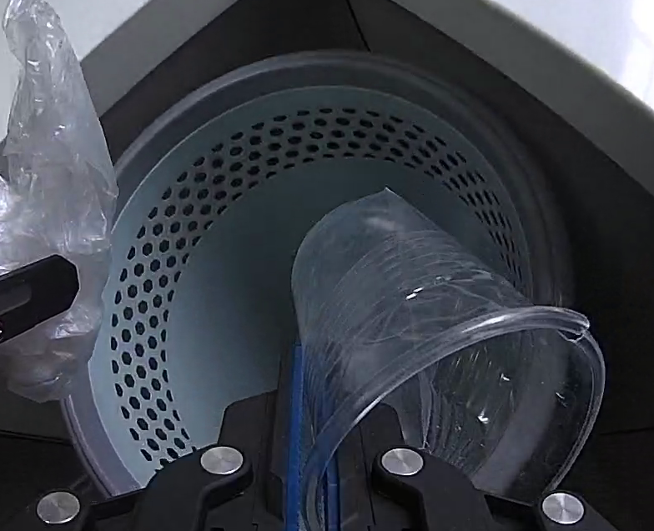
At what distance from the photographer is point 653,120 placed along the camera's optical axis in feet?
0.404

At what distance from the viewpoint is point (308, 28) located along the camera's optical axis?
0.304 metres

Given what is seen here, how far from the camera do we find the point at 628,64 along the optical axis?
0.129 meters

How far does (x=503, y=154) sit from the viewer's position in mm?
205

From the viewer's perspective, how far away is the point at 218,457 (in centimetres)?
8.1

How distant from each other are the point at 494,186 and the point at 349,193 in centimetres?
15.0

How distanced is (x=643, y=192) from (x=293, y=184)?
0.239 meters

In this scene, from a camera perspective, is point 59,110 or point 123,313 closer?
point 59,110

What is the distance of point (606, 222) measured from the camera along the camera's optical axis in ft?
0.690

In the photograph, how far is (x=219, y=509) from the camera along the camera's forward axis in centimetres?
7.4

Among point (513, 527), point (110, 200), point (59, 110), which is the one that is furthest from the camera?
point (110, 200)

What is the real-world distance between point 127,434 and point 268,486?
21.5 cm

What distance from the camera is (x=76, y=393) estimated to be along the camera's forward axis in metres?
0.245

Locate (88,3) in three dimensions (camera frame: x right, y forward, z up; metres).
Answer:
(-0.137, 0.246, 0.151)

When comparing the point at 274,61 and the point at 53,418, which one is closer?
the point at 274,61

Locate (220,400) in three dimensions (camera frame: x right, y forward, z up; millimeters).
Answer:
(-78, 368, -101)

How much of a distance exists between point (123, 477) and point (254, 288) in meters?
0.210
